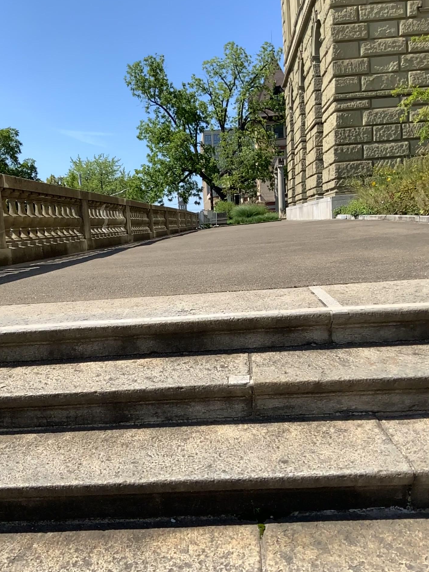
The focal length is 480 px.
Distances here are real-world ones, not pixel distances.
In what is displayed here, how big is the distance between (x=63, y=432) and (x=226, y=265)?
1.79 metres

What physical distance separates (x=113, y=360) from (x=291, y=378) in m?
0.69

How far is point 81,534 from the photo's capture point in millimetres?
1353

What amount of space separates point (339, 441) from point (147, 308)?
97cm

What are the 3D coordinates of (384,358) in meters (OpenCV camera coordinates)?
(0.60, 0.25, 1.69)

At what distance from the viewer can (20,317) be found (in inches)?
79.6

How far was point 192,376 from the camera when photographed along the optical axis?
1.65 metres

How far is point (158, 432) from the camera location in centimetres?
156

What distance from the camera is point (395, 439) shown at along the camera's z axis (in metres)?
1.44

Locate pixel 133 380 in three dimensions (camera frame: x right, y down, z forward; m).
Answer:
(-0.28, 0.33, 1.66)

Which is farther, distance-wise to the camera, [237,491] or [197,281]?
[197,281]

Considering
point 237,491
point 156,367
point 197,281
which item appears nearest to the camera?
point 237,491

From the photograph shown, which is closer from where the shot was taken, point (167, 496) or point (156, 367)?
point (167, 496)

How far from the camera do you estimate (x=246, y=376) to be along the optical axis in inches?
63.8

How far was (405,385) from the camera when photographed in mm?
1569

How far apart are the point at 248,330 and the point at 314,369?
1.11ft

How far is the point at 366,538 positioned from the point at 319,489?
16 cm

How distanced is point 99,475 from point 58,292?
157 centimetres

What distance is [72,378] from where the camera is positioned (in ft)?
5.56

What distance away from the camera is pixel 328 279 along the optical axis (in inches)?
98.9

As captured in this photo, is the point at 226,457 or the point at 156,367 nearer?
the point at 226,457

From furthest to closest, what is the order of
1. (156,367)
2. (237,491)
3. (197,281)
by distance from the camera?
(197,281)
(156,367)
(237,491)

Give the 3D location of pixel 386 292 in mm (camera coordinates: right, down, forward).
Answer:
(773, 29, 2159)
